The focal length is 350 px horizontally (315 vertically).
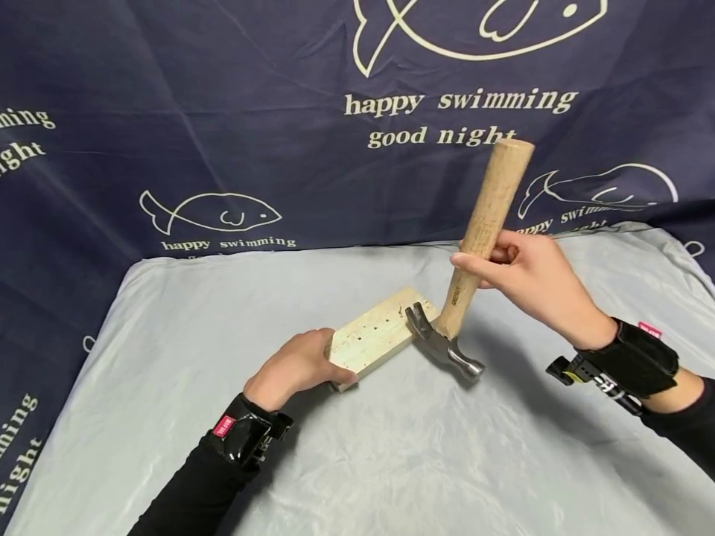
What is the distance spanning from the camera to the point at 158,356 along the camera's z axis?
559 millimetres

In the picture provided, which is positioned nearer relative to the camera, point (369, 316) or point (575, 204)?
point (369, 316)

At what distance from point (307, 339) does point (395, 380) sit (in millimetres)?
166

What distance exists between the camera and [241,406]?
35.2 centimetres

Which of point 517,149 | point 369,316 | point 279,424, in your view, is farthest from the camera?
point 369,316

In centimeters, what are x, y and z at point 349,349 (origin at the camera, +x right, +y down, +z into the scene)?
(-1.2, 13.3, 51.2)

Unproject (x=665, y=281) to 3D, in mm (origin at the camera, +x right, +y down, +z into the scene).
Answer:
(524, 25, 599)

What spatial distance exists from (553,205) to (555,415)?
0.377 meters

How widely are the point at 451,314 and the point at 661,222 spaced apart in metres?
0.483

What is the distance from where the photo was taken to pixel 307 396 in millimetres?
516

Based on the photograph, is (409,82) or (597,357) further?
(409,82)

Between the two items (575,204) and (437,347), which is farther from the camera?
(575,204)

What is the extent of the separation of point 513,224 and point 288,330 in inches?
17.38

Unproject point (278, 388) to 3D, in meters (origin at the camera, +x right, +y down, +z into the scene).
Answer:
(-0.083, 0.141, 0.364)

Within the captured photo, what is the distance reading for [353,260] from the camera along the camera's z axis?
68.1cm

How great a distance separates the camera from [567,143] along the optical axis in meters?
0.470

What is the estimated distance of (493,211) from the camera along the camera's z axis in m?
0.345

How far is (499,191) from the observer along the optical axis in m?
0.332

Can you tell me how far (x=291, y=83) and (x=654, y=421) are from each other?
1.709ft

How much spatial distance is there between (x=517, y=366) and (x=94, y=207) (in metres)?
0.729

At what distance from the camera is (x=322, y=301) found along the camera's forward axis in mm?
627

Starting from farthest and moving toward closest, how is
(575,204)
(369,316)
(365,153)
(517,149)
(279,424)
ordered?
(575,204) > (369,316) > (365,153) > (279,424) > (517,149)

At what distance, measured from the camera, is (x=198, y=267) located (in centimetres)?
67.7
